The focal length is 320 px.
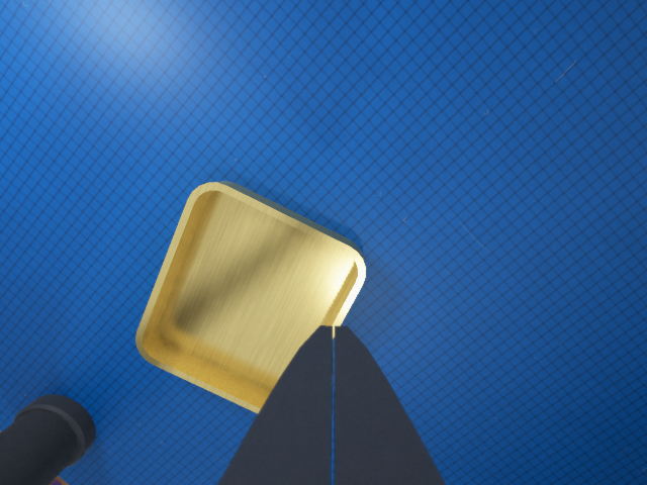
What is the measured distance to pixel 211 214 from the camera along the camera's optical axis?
12.90 inches

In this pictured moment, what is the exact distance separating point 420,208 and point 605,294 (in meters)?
0.204

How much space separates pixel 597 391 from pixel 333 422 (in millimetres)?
286

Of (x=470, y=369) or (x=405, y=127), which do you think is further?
(x=470, y=369)

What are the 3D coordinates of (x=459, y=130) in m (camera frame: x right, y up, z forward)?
(0.125, 0.103, 0.299)

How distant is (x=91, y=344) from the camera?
0.373 m

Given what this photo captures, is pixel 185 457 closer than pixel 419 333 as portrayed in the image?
No

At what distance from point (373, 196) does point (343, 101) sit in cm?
9.2

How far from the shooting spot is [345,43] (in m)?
0.289

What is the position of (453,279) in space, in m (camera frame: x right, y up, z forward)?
(0.132, -0.037, 0.329)

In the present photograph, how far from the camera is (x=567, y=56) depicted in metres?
0.280

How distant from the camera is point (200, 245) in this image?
1.100 ft

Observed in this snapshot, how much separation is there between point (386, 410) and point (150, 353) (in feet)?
1.101

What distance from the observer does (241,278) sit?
340 millimetres

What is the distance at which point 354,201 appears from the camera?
0.319 metres

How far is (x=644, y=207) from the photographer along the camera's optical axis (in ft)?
0.992

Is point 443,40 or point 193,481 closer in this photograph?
point 443,40

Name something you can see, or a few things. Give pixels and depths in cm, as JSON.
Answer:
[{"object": "tray", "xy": [245, 292], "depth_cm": 34.3}]
